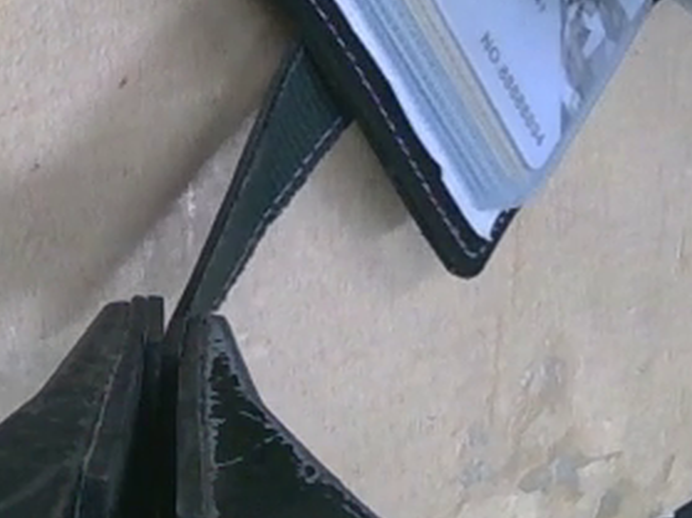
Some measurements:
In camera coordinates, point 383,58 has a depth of 168 mm.
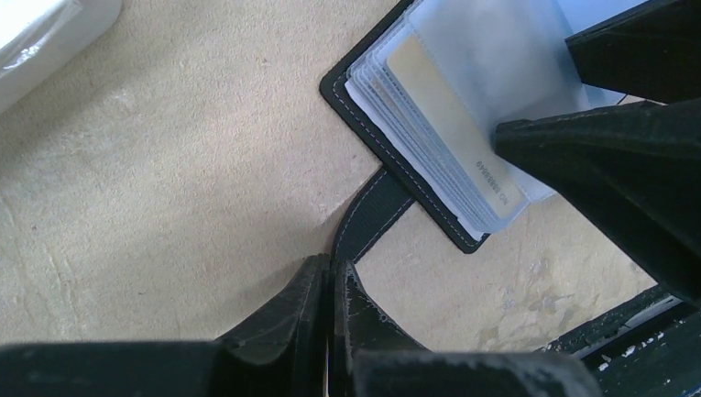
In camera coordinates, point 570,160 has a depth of 125 mm.
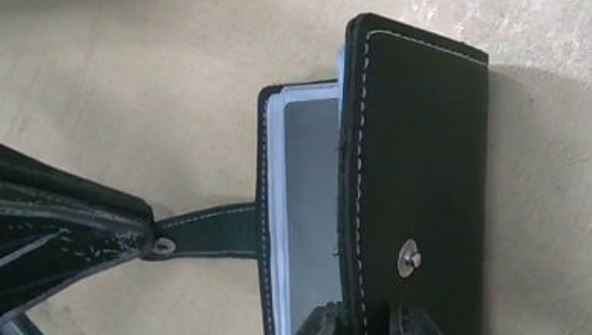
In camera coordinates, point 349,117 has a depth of 131 mm.
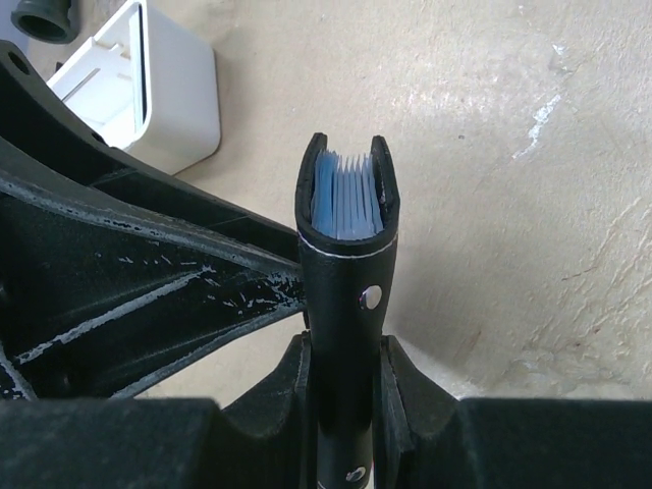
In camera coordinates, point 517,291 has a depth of 183 mm.
